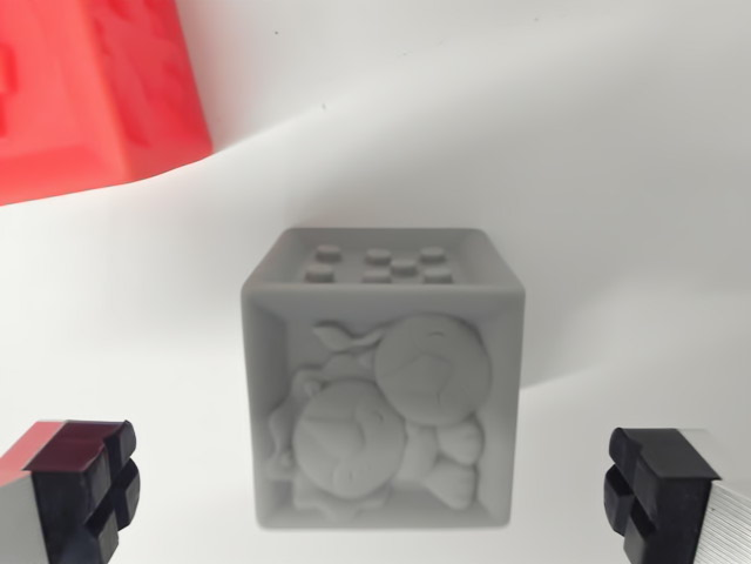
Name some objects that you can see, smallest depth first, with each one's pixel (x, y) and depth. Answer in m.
- red rubber block: [94, 93]; 0.105 m
- gray rubber block: [383, 366]; 0.120 m

